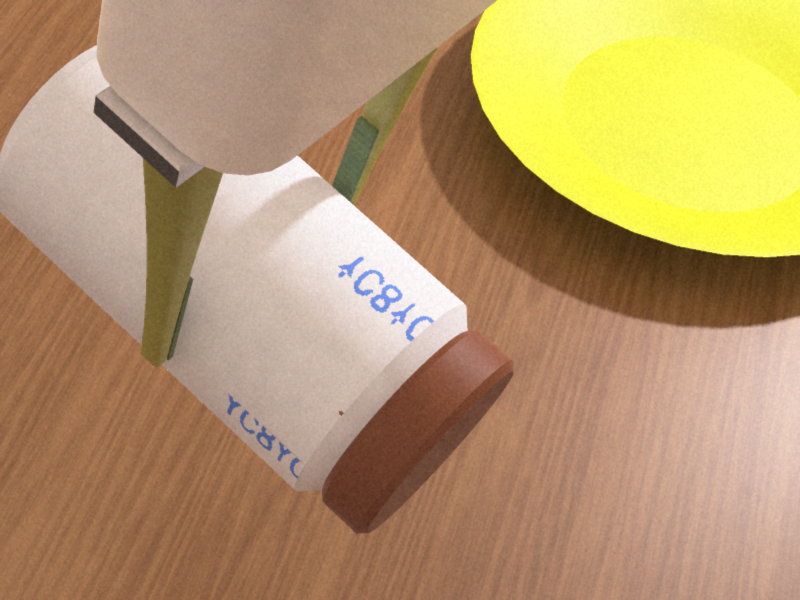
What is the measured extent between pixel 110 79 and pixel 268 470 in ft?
0.793

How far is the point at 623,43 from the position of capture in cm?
64.7

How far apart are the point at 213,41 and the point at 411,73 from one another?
120 mm

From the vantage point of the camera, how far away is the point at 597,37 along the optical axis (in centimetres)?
64.4

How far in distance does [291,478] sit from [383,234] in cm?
6.4

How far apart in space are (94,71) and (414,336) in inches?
3.98

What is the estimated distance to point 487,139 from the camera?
0.602 metres

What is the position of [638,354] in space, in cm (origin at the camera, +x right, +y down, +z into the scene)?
(8.5, 1.9, 53.5)

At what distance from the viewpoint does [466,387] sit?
0.348 meters

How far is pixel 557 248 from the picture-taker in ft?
1.856

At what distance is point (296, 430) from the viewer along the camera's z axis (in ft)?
1.147

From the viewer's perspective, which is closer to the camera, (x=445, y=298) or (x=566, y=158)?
(x=445, y=298)

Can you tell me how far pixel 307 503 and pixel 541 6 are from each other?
263 millimetres

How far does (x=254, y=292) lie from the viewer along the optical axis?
0.349 m

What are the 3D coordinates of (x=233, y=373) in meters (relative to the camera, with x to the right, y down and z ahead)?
(-0.039, 0.017, 0.353)

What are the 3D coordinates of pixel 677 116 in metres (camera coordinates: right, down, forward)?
(0.114, -0.076, 0.619)

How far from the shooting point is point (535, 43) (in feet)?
2.057

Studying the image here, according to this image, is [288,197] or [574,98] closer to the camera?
[288,197]

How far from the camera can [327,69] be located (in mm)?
245

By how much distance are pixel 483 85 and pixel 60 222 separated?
261mm

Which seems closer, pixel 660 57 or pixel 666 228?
pixel 666 228

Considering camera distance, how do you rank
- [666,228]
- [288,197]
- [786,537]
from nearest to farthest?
[288,197]
[786,537]
[666,228]

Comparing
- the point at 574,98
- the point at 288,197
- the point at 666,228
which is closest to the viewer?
the point at 288,197
